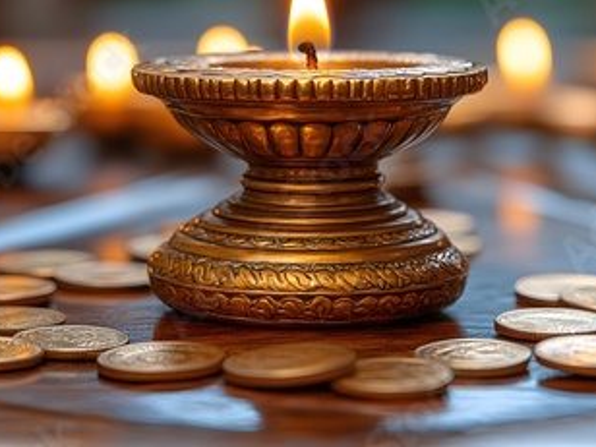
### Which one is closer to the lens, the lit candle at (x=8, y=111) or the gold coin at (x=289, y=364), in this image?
the gold coin

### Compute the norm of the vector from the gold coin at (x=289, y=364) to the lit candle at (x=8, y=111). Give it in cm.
32.6 centimetres

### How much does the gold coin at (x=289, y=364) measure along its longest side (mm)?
24 millimetres

